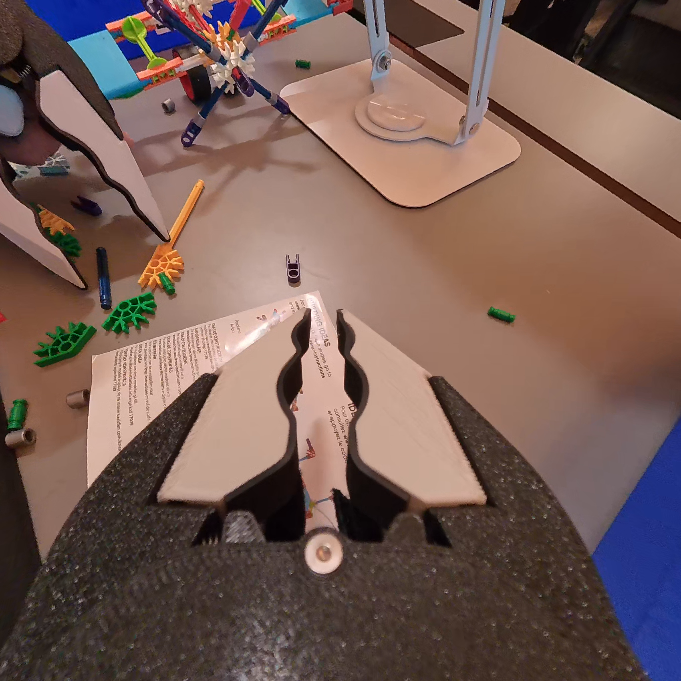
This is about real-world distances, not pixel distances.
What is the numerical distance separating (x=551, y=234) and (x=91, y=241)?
37.6cm

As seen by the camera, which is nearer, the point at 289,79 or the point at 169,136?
the point at 169,136

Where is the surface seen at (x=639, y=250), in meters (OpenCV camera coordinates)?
(0.248, -0.075, 0.282)

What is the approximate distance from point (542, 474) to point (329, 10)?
0.410 meters

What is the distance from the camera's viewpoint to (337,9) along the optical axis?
0.299 metres

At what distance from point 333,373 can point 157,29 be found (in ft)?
1.529

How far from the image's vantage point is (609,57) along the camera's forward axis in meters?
1.024

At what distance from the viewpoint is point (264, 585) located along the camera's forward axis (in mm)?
46

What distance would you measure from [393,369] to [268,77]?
42.7 cm

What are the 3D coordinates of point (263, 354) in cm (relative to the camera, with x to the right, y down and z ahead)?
(-2.5, 0.5, 10.3)

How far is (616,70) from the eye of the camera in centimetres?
102.7

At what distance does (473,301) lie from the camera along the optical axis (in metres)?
0.246

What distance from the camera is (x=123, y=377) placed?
18.2 centimetres

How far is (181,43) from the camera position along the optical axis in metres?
0.390

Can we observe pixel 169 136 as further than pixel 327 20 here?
No

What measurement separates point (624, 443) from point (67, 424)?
1.094 feet

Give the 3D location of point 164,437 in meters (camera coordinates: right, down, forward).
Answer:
(-0.041, 0.023, 0.073)

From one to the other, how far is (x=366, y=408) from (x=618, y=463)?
202 millimetres

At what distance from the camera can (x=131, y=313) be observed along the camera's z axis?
0.213 m

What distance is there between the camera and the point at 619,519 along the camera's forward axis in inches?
6.93

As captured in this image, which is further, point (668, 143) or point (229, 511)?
point (668, 143)

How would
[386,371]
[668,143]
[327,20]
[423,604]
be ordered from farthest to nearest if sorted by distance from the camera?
[327,20]
[668,143]
[386,371]
[423,604]

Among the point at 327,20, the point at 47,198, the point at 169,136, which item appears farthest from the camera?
the point at 327,20
